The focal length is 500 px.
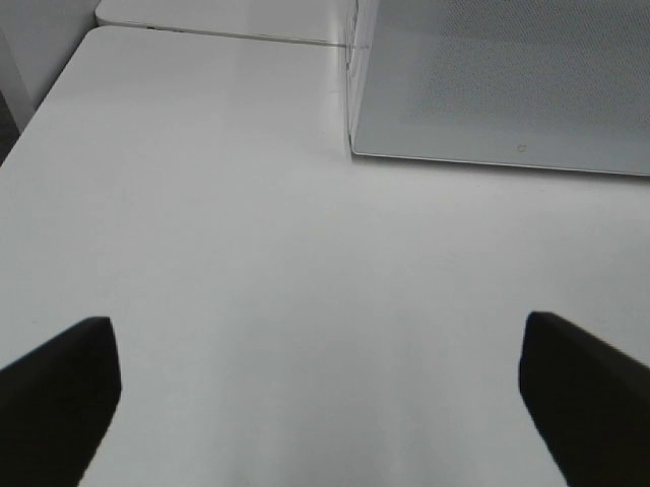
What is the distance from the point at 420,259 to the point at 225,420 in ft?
0.71

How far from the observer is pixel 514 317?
1.376 feet

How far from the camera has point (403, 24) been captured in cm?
42.0

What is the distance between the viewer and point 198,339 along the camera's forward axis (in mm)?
389

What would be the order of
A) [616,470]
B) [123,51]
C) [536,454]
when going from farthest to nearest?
1. [123,51]
2. [536,454]
3. [616,470]

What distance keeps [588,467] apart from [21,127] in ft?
2.24

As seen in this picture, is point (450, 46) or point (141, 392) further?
point (450, 46)

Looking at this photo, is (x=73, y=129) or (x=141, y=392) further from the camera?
(x=73, y=129)

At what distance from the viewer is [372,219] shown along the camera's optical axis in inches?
19.17

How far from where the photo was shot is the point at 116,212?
1.554ft

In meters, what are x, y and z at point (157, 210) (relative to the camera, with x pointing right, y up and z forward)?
(-0.157, 0.010, 0.479)

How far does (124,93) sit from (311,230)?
0.31m

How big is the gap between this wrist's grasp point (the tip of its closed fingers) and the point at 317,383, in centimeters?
26.6

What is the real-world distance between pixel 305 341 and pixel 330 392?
45 millimetres

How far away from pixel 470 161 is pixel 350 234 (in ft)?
0.54

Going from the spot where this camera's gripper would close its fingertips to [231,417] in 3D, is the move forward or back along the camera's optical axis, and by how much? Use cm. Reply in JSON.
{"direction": "forward", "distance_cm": 22.9}

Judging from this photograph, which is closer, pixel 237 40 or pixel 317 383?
pixel 317 383

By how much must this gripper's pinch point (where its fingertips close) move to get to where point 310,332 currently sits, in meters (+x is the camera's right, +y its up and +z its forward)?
(-0.010, -0.057, 0.278)

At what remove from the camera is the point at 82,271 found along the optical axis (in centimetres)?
42.5

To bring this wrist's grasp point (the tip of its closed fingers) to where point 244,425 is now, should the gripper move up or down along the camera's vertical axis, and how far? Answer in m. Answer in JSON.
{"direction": "down", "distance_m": 0.109}

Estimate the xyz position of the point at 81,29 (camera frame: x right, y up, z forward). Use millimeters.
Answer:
(-339, 269, 711)

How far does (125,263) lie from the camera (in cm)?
43.4

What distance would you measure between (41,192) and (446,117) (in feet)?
1.30

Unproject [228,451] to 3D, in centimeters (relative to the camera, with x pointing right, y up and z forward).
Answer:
(-6.3, -15.3, 33.4)

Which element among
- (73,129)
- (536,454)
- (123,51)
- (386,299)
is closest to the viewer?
(536,454)

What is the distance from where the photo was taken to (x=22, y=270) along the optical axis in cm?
42.2

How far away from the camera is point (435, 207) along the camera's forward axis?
502 millimetres
